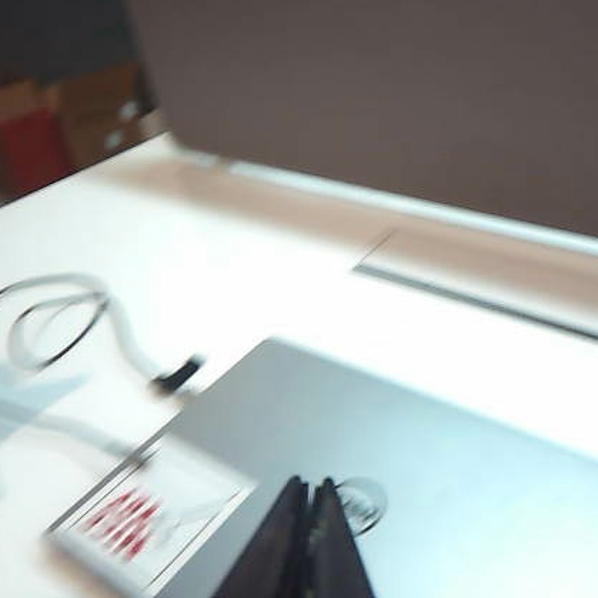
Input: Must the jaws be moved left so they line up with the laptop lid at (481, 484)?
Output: no
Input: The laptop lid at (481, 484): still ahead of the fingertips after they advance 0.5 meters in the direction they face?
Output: no
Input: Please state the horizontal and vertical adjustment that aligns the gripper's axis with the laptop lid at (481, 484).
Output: 0.073 meters right, 0.265 meters down
